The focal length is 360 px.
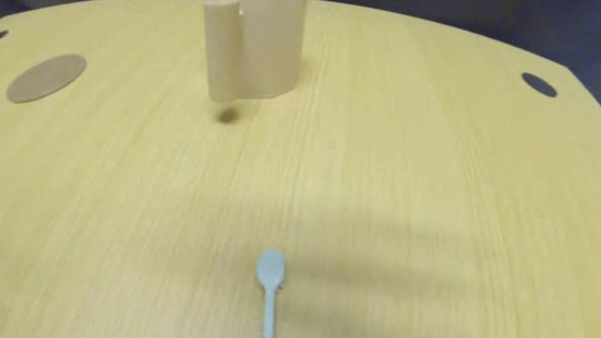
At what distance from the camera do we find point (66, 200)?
0.21 m

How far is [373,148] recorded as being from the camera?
26.9 centimetres

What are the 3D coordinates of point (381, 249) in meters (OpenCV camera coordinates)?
(0.049, 0.053, 0.206)

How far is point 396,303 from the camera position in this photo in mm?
181

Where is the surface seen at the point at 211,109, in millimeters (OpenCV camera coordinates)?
(-71, -57, 287)

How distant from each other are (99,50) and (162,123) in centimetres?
20.4

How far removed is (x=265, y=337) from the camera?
0.15m

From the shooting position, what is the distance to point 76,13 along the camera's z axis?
0.48 m

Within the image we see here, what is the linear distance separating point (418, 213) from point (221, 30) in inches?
7.53

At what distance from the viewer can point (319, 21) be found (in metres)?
0.44

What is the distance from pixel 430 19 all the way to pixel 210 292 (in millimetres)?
544

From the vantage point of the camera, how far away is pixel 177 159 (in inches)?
9.58

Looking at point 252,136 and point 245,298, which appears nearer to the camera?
point 245,298

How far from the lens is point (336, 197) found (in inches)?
9.11

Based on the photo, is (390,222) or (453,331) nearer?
(453,331)

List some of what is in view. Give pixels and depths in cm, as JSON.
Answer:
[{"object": "toothbrush", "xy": [267, 310], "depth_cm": 16.4}, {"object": "cup", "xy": [254, 34], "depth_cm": 25.8}]

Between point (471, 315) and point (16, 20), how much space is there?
2.883 feet

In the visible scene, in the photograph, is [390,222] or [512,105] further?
[512,105]
